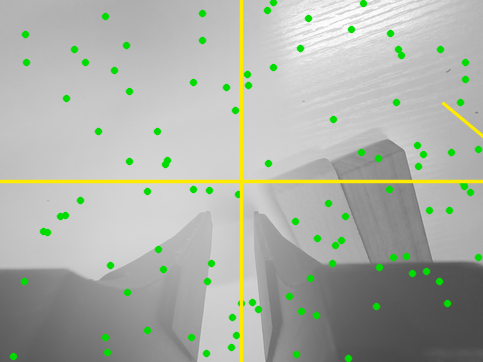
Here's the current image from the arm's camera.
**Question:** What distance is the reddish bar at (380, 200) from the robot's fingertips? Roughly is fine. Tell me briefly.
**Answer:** I'd put it at 3 inches.

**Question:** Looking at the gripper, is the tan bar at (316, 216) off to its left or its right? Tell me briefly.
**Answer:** I'm going with right.

